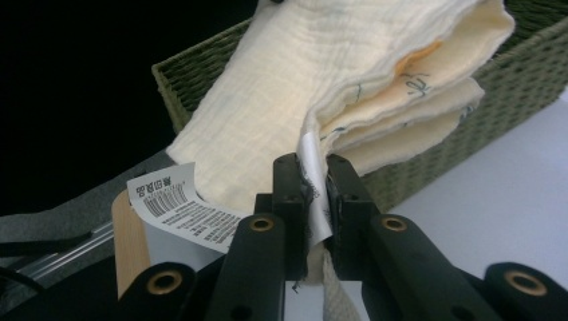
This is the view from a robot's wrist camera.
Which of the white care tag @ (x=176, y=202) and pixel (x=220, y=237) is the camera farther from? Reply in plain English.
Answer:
Ranking the white care tag @ (x=176, y=202) and pixel (x=220, y=237) by depth, the farther comes out as the white care tag @ (x=176, y=202).
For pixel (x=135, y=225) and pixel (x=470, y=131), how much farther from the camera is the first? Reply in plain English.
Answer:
Seen from the camera, pixel (x=135, y=225) lies further off than pixel (x=470, y=131) by about 106 millimetres.
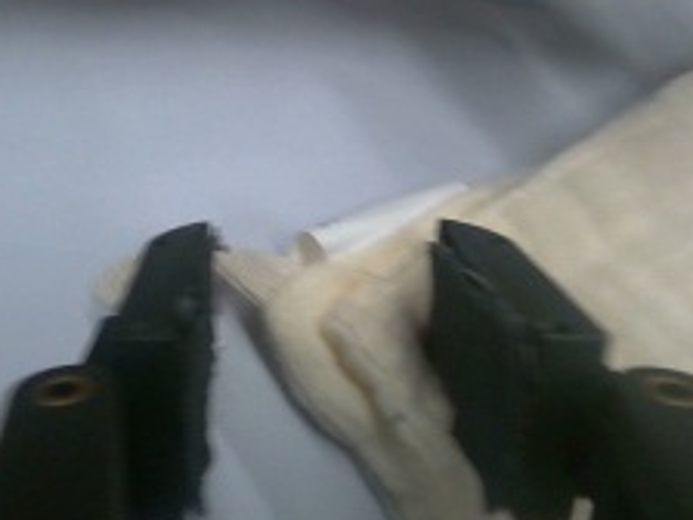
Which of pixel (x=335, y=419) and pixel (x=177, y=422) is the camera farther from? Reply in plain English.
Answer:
Ranking pixel (x=335, y=419) and pixel (x=177, y=422) by depth, the farther comes out as pixel (x=335, y=419).
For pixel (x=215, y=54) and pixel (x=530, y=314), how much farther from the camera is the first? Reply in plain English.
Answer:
Seen from the camera, pixel (x=215, y=54) lies further off than pixel (x=530, y=314) by about 65 millimetres.
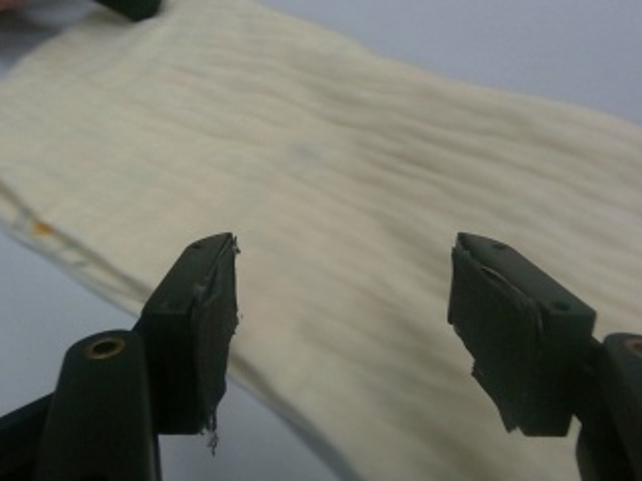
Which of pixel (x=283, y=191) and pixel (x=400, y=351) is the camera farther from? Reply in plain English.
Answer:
Ranking pixel (x=283, y=191) and pixel (x=400, y=351) by depth, the farther comes out as pixel (x=283, y=191).
